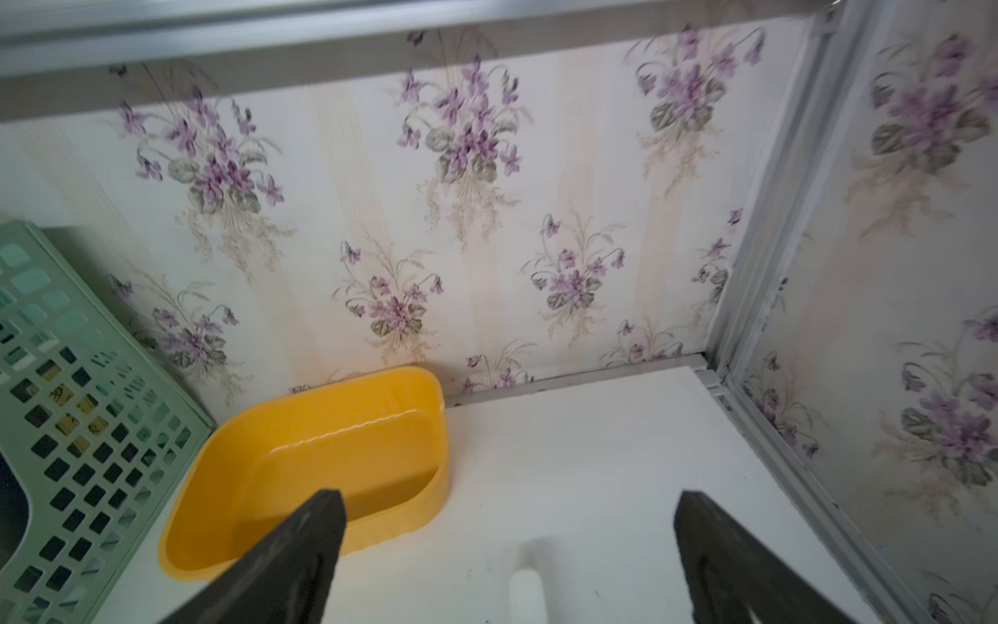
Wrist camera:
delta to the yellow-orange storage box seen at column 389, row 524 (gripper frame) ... 10.1 cm left; 21.6 cm down; 14.1 cm forward
